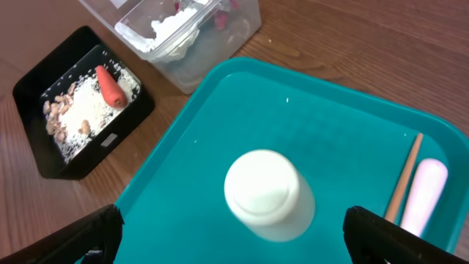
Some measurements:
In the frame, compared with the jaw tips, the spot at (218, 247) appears lower.
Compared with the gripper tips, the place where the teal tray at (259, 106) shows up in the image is higher.
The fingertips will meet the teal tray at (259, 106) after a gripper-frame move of 3.4 cm to the right, 2.7 cm down and 22.0 cm forward.
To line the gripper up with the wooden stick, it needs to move 15.0 cm to the right.
